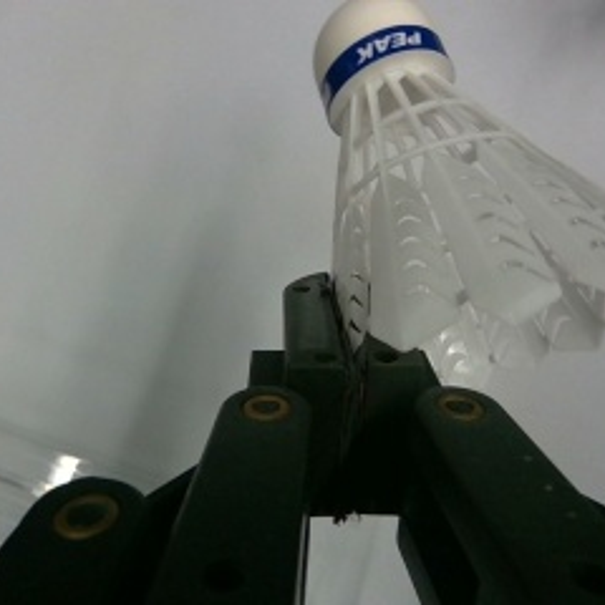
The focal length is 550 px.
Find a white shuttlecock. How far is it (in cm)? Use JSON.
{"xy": [485, 207], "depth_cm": 8.3}
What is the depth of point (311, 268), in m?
0.277
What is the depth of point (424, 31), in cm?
9.2
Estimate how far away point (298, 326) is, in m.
0.095
